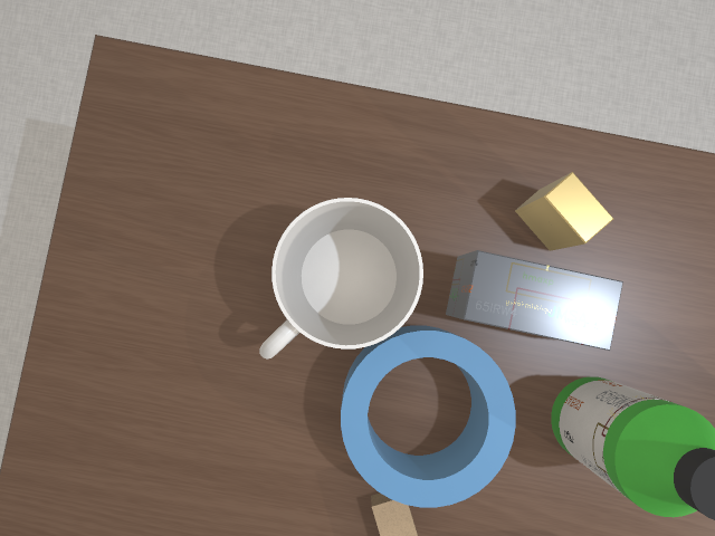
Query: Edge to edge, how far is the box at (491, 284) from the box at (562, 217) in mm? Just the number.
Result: 18
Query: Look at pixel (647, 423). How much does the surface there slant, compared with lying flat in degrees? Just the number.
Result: 56
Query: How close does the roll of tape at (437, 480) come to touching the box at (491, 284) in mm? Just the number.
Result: 11
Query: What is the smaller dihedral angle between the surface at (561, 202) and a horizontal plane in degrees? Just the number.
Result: 1
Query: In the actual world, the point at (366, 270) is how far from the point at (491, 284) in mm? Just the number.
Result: 95
